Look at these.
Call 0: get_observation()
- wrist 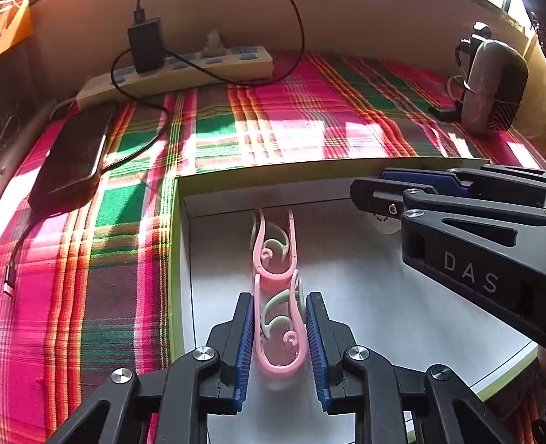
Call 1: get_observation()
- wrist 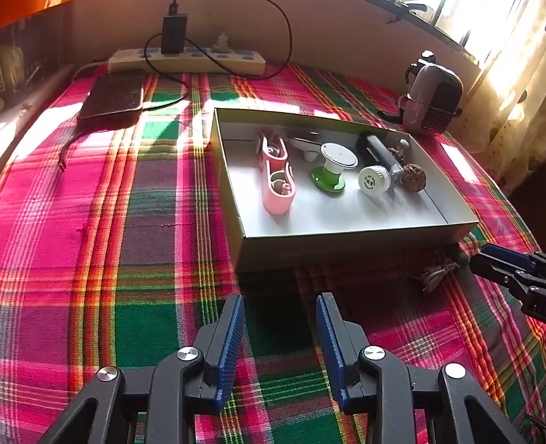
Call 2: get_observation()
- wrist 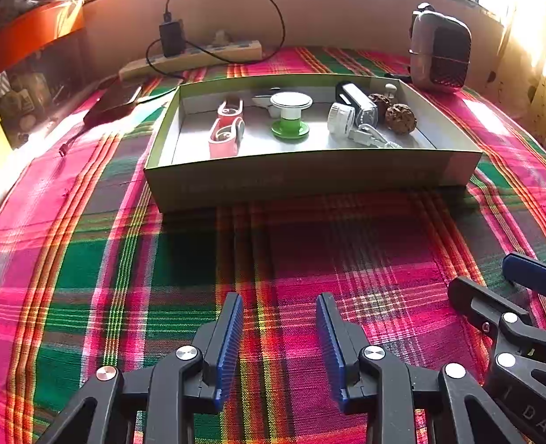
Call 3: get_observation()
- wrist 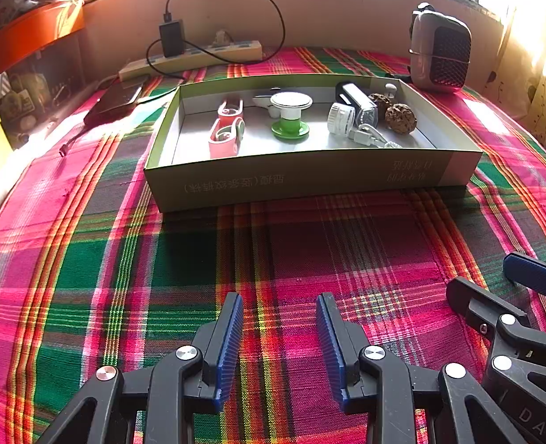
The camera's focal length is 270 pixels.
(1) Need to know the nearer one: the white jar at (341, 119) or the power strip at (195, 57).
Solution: The white jar.
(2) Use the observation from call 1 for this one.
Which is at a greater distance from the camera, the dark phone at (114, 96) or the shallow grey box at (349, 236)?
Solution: The dark phone.
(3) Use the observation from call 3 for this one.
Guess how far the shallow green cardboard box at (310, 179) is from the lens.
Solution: About 16.2 cm.
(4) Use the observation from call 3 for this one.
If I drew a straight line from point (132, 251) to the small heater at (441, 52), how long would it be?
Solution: About 44.3 cm.
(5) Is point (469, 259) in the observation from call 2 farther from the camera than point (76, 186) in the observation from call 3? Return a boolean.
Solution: False
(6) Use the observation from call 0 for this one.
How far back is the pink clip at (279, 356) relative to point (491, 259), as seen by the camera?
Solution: About 6.0 cm.
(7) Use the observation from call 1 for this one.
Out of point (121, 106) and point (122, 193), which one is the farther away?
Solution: Point (121, 106).
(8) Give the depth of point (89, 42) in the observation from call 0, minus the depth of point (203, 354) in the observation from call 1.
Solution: 21.2 cm.
